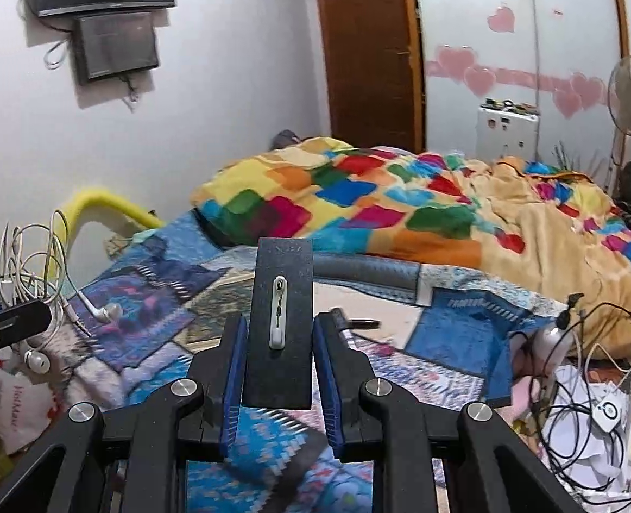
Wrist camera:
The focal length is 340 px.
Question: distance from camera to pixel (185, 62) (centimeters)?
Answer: 139.5 cm

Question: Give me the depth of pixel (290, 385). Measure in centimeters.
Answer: 10.8 cm

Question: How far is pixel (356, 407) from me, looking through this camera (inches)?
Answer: 3.1 in

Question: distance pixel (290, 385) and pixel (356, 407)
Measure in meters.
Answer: 0.035 m

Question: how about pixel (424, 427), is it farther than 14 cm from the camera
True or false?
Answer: false

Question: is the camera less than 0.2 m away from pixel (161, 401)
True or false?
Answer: true

